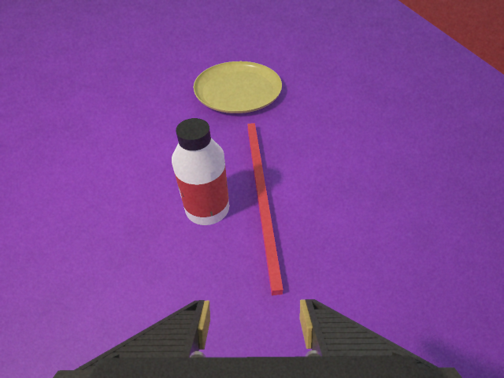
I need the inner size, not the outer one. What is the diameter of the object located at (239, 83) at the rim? 13.6 centimeters.
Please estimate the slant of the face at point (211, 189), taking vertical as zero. 0 deg.
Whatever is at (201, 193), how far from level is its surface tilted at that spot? 90 deg.
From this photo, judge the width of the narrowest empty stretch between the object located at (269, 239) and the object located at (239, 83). 2.6 centimeters.
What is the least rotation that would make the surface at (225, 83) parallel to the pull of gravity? 90 deg.
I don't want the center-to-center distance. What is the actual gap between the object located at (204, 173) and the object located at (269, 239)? 3.4 centimeters.
